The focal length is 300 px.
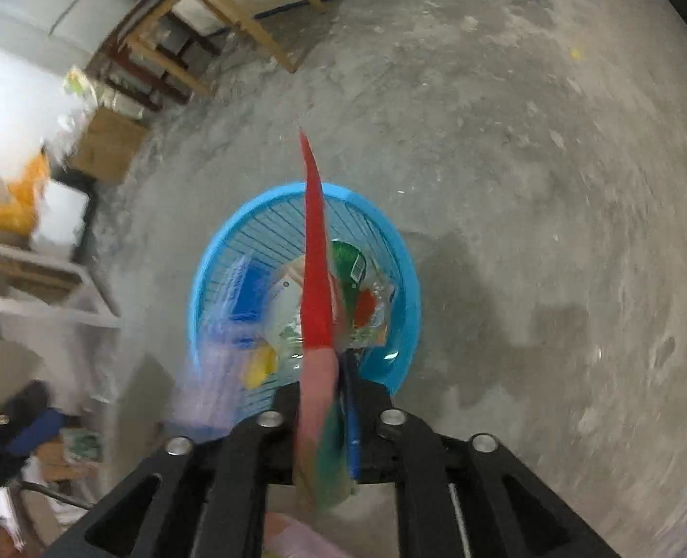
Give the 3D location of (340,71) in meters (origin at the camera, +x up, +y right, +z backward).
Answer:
(0.490, -0.001, -0.581)

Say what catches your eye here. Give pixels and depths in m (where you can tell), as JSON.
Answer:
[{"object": "red snack bag", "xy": [314, 264]}, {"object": "basket", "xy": [409, 279], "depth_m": 0.213}]

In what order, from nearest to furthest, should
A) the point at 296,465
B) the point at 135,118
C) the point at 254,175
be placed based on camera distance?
the point at 296,465 < the point at 254,175 < the point at 135,118

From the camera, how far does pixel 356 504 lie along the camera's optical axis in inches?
15.49

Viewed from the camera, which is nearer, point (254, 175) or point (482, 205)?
point (482, 205)

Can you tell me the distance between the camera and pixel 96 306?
77.6 cm

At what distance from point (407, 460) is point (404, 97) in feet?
1.964

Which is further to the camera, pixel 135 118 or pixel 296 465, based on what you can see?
pixel 135 118

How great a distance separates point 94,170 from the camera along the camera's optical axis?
843mm

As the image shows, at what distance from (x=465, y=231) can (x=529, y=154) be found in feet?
0.600

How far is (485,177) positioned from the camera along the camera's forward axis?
1.352 ft

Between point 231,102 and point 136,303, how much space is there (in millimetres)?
654

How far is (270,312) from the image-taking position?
0.303 metres

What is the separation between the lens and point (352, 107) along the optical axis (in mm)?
540

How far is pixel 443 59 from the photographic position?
48.0 cm

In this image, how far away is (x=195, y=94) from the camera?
850mm

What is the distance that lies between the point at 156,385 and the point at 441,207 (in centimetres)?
76.1

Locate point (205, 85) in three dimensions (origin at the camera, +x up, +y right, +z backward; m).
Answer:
(0.647, -0.442, -0.760)
